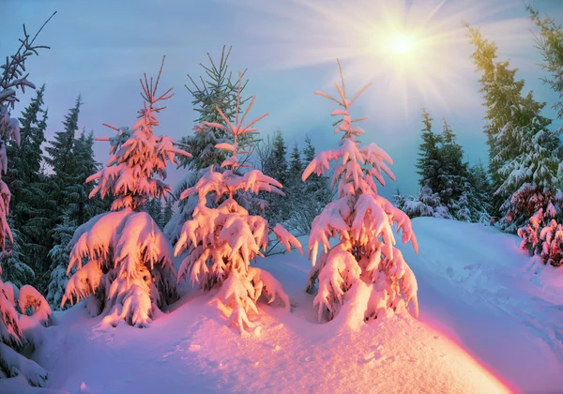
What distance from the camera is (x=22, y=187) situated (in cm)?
2078

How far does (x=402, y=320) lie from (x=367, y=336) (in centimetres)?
79

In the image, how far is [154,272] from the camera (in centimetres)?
740

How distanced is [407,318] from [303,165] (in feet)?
91.7

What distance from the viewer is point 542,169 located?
13391 mm

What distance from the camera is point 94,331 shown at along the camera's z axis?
5875mm

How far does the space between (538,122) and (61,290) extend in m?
24.8

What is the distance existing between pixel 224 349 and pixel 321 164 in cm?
400

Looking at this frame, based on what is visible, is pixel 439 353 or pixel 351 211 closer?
pixel 439 353

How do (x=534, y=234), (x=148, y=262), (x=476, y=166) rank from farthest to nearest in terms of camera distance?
(x=476, y=166)
(x=534, y=234)
(x=148, y=262)

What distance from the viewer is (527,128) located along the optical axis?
48.1ft

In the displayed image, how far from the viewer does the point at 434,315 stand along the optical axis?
714 centimetres

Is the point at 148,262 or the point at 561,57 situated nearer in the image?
the point at 148,262

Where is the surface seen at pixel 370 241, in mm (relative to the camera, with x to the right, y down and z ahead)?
(1789, 899, 6371)

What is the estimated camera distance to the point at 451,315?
24.5 ft

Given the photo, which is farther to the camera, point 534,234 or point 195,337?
point 534,234

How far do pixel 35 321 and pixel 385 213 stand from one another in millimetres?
7228

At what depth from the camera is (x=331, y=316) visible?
601 cm

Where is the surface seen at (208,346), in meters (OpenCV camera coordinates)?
(-1.18, 2.43, 5.12)

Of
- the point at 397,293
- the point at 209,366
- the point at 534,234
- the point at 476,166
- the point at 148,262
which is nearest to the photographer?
the point at 209,366

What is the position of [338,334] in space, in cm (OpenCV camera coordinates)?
(95, 231, 530)

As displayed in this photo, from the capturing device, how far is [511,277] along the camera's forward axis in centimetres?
1130

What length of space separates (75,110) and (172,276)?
24751 millimetres
